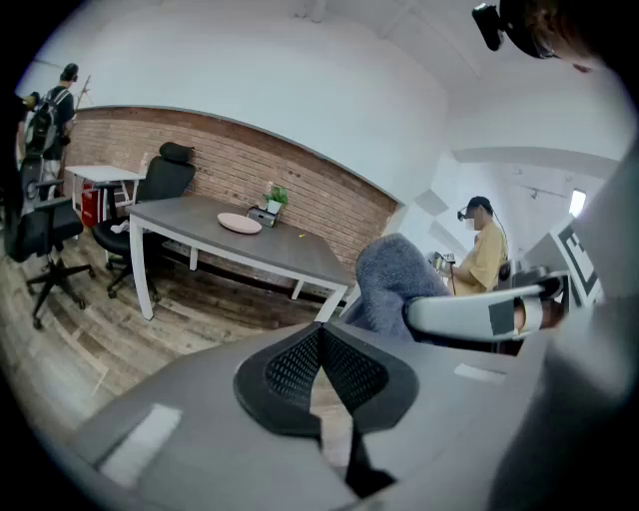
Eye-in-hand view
[request] Let me know the depth of point x=433, y=282.
[reply] Approx. 0.108 m.
[request] distance from camera to point x=284, y=388?
[reply] Approx. 0.061 m.
[request] Guess how far point x=247, y=173 is from the lens.
[reply] Approx. 1.136 m.
[request] Estimate the true distance between point x=354, y=166 and point x=284, y=388.
[reply] Approx. 1.390 m.
[request] Estimate the camera's range to point x=288, y=316.
[reply] Approx. 1.388 m.
[request] What is the distance between the camera and point x=294, y=267?
[reply] Approx. 0.665 m.
[request] How far off is point x=188, y=193 from whoever took this picture?
[reply] Approx. 1.063 m.
[request] Please tell me the depth of point x=354, y=166 as seen from the camera.
[reply] Approx. 1.157 m.
